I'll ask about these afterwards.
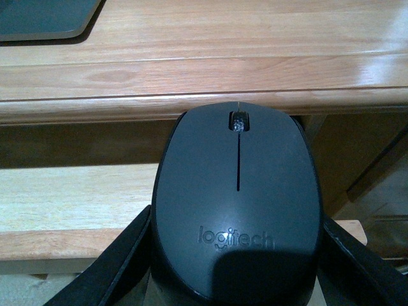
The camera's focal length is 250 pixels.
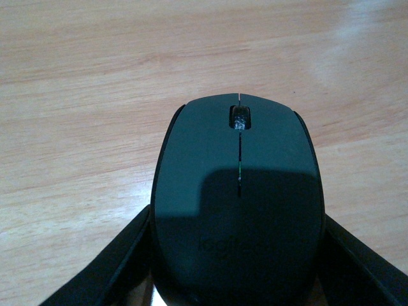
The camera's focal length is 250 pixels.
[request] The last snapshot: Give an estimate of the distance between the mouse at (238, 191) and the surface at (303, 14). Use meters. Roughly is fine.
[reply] 0.13
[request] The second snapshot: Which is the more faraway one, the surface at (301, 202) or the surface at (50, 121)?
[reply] surface at (50, 121)
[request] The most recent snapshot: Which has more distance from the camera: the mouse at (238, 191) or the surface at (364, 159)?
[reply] surface at (364, 159)
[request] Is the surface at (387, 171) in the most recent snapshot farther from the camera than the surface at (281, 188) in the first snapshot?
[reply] Yes
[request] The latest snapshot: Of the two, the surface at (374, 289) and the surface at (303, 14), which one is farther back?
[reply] surface at (303, 14)
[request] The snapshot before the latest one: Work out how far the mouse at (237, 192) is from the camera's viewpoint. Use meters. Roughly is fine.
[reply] 0.08
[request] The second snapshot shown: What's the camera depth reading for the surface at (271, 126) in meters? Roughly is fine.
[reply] 0.09
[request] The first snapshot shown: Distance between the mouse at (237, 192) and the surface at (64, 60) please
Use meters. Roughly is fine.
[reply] 0.19
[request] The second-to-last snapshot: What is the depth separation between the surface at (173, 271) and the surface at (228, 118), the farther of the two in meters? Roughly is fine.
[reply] 0.03
